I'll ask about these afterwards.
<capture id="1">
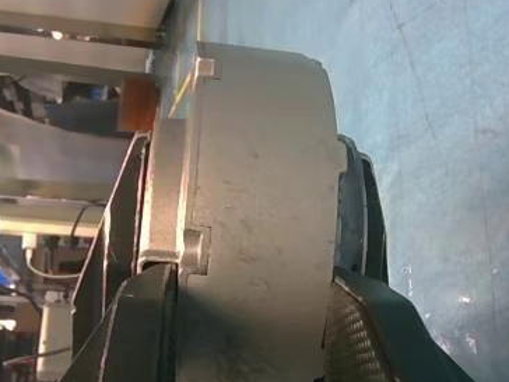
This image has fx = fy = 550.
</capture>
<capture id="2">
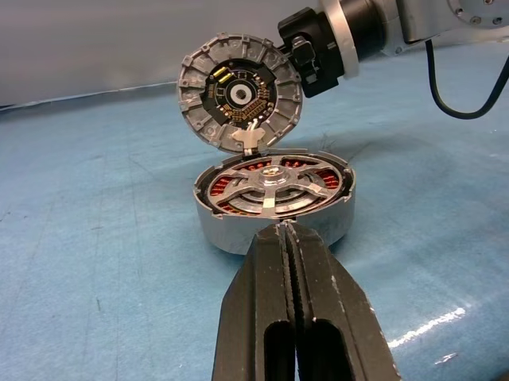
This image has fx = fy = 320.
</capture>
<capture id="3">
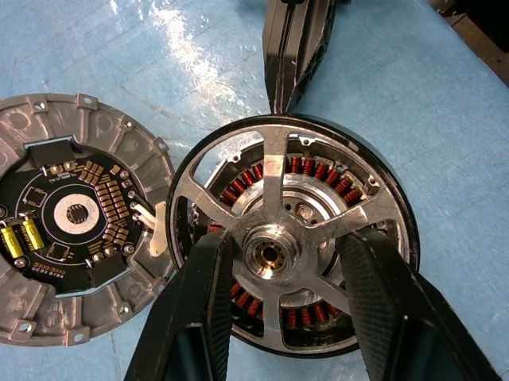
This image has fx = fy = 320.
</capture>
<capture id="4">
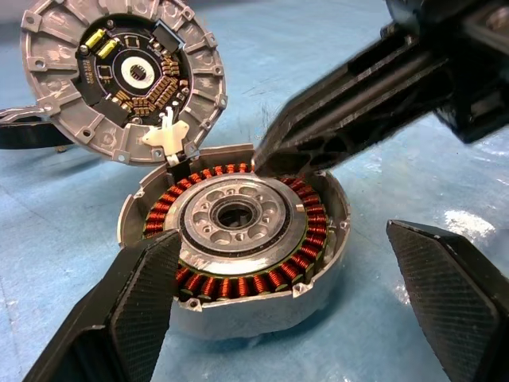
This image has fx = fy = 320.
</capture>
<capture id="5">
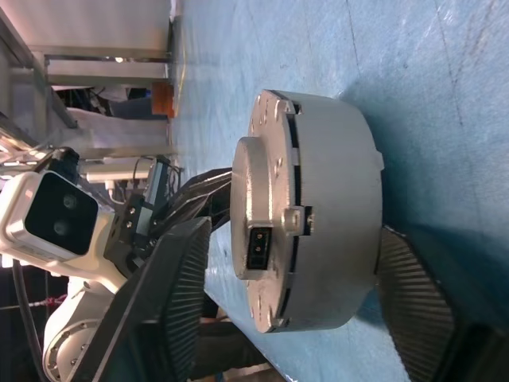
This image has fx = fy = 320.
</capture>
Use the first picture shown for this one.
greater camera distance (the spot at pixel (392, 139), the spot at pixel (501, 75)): spot at pixel (392, 139)
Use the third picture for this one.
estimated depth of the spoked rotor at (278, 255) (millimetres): 101
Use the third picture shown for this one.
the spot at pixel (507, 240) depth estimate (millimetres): 153
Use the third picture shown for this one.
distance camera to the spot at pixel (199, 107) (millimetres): 195
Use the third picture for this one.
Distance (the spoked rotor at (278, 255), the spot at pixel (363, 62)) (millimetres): 134
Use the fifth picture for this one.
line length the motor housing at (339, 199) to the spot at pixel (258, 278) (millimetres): 43
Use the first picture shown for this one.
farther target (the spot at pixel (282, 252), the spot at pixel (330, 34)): spot at pixel (330, 34)
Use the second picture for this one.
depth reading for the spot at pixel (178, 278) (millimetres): 207
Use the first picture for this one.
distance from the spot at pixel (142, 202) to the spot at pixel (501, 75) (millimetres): 134
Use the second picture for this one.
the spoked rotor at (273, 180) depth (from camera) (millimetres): 203
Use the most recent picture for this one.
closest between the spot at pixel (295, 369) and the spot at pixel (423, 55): spot at pixel (423, 55)
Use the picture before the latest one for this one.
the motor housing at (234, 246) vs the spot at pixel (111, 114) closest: motor housing at (234, 246)
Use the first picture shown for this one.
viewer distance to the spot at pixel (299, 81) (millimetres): 101
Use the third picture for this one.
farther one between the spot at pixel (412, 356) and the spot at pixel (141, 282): spot at pixel (141, 282)
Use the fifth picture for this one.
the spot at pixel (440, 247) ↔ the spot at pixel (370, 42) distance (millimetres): 77
